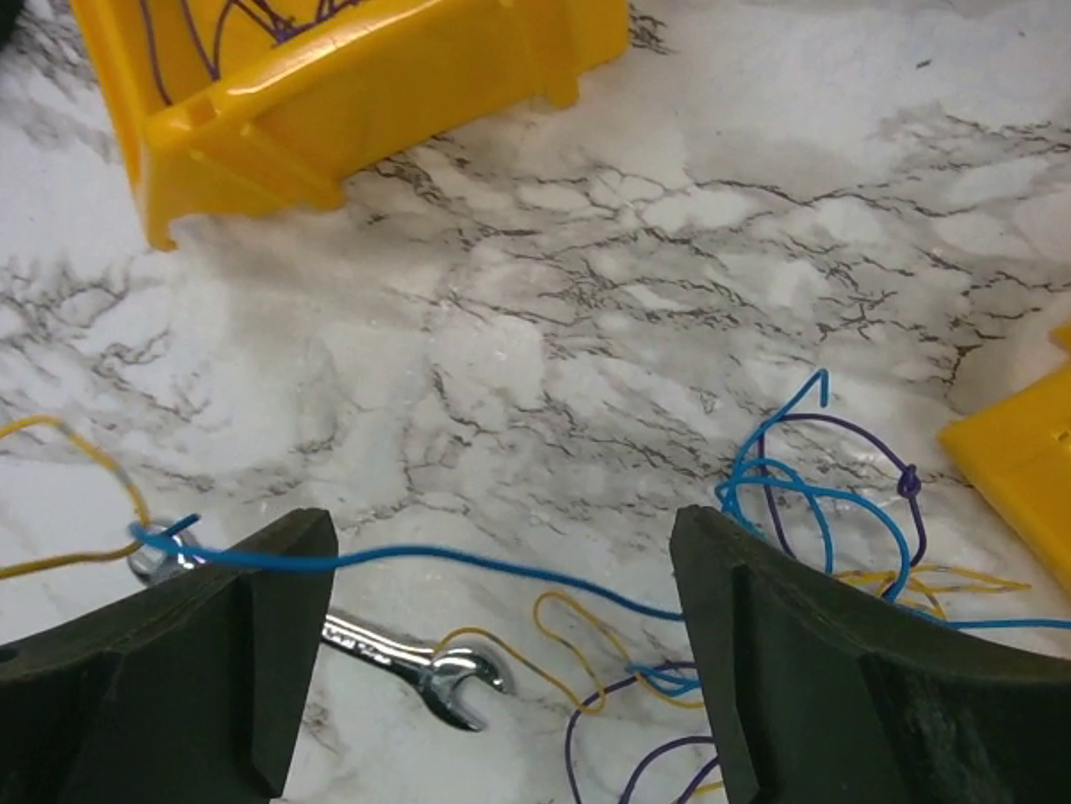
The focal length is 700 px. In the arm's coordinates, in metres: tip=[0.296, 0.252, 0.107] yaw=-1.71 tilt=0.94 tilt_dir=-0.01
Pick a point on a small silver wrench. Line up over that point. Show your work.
Small silver wrench: at (432, 672)
Spot straight below the gripper: (559, 503)
Error right in the picture ≈ -0.045 m
Error up in the picture ≈ -0.058 m
Picture right, in the arm's axes = (cos(yaw), sin(yaw)) = (cos(-1.71), sin(-1.71)) = (-0.139, -0.990)
Picture up, in the arm's axes = (-sin(yaw), cos(yaw)) = (0.990, -0.139)
Move = error right × picture right + error up × picture up = -0.045 × (-0.139, -0.990) + (-0.058) × (0.990, -0.139) = (-0.051, 0.053) m
Goal = tip + move = (0.296, 0.252) + (-0.051, 0.053) = (0.245, 0.305) m
Distance to move = √((-0.051)² + 0.053²) = 0.074 m
Lined up to begin with (within 0.02 m)? 0.074 ≥ 0.02, so no
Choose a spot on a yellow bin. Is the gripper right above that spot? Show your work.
Yellow bin: at (246, 106)
Spot straight below the gripper: (559, 503)
Error right in the picture ≈ -0.067 m
Error up in the picture ≈ 0.104 m
Picture right, in the arm's axes = (cos(yaw), sin(yaw)) = (cos(-1.71), sin(-1.71)) = (-0.139, -0.990)
Picture up, in the arm's axes = (-sin(yaw), cos(yaw)) = (0.990, -0.139)
Move = error right × picture right + error up × picture up = -0.067 × (-0.139, -0.990) + 0.104 × (0.990, -0.139) = (0.112, 0.052) m
Goal = tip + move = (0.296, 0.252) + (0.112, 0.052) = (0.408, 0.304) m
Distance to move = √(0.112² + 0.052²) = 0.123 m
Lined up (within 0.02 m)? 0.123 ≥ 0.02, so no
